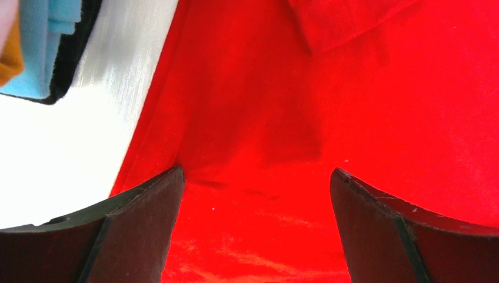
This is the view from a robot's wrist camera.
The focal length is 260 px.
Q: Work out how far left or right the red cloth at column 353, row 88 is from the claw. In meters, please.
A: Right by 0.055 meters
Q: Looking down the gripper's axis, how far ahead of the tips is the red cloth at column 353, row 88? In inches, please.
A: 1.2 inches
